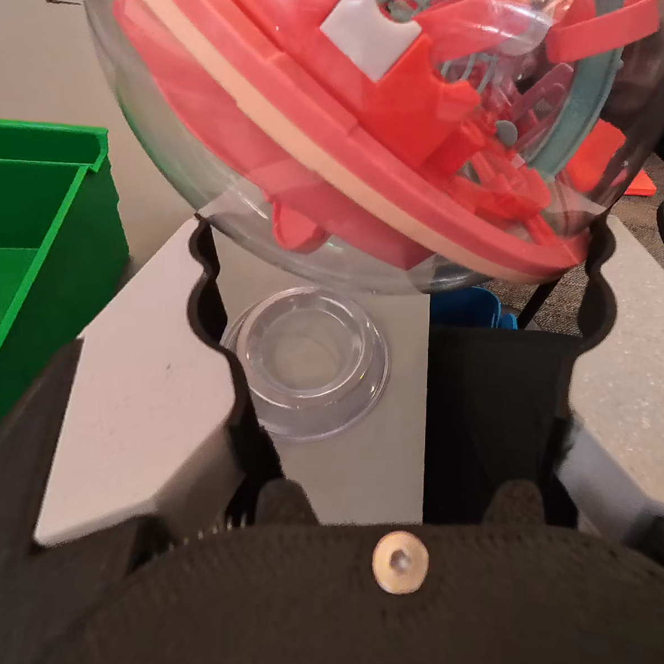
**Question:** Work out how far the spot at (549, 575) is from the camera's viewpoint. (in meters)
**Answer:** Roughly 0.051 m.

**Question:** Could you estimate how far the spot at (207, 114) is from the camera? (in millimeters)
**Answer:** Roughly 80 mm.

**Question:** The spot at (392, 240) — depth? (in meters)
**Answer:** Roughly 0.087 m.

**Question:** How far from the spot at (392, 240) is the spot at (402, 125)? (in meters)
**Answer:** Roughly 0.024 m.

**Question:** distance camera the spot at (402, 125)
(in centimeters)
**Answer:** Roughly 7.0 cm.

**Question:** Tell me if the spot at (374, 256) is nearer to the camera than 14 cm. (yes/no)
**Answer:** Yes.

